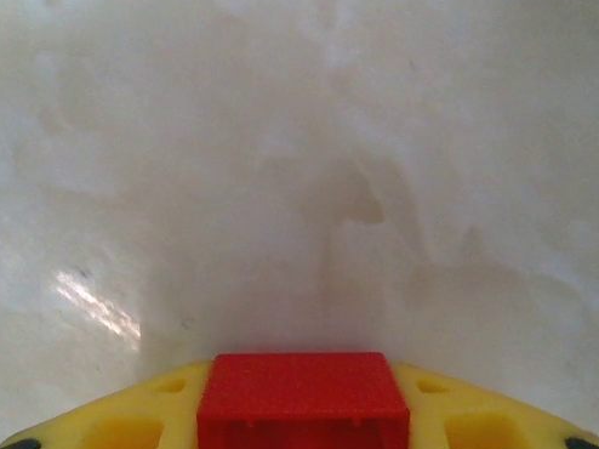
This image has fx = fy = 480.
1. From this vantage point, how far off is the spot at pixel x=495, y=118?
8.6 cm.
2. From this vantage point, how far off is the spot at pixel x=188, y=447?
6.4 cm.
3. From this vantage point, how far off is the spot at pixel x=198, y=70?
8.3 cm.
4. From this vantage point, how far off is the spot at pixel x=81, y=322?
9.2 cm.
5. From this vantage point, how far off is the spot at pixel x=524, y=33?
8.4 cm.
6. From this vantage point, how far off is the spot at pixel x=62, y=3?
8.0 cm.
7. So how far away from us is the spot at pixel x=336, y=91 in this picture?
8.5 cm.
